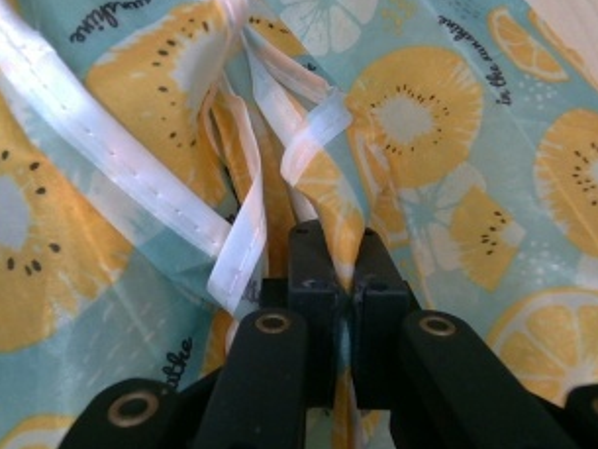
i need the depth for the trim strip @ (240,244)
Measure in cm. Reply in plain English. The trim strip @ (240,244) sits 9.1cm from the camera.
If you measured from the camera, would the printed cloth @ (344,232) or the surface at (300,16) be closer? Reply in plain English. Comparing how far the printed cloth @ (344,232) and the surface at (300,16) are from the camera, the nearer is the printed cloth @ (344,232).
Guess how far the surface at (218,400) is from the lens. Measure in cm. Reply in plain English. Looking through the camera, the surface at (218,400) is about 5.3cm away.
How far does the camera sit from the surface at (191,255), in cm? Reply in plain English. From where the picture was taken, the surface at (191,255) is about 9.4cm away.
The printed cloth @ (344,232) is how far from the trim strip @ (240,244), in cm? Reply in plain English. Going straight from the trim strip @ (240,244) to the printed cloth @ (344,232) covers 2.2cm.
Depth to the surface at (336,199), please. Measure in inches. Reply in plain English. Looking through the camera, the surface at (336,199) is about 3.7in away.
